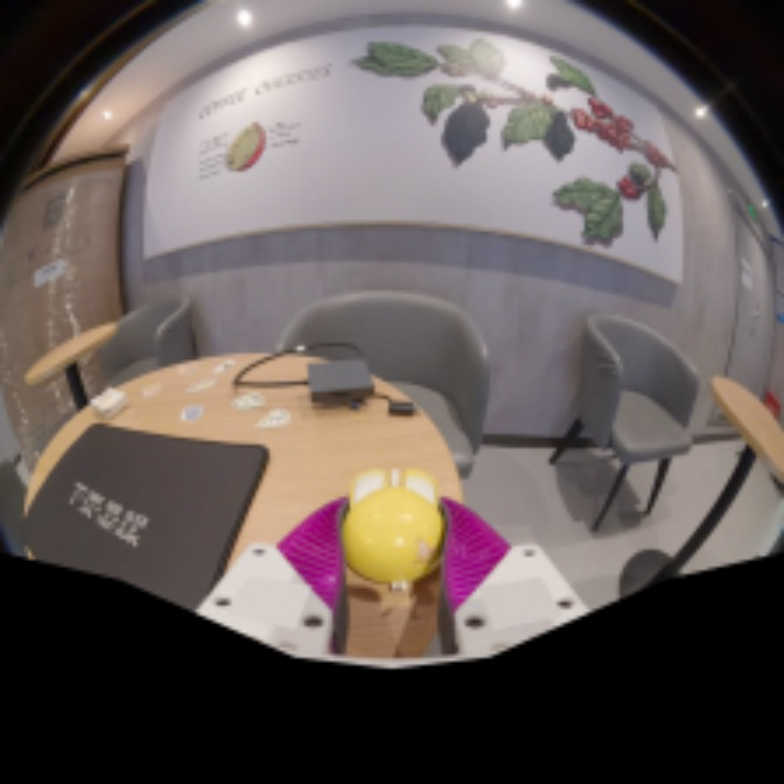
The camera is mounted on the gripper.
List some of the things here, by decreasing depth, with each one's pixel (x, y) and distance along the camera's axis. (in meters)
gray chair: [152, 362]; 1.320 m
gray chair: [638, 393]; 1.199 m
gray chair: [428, 348]; 1.078 m
white sticker: [253, 400]; 0.345 m
white sticker: [278, 418]; 0.317 m
round wooden table: [313, 463]; 0.256 m

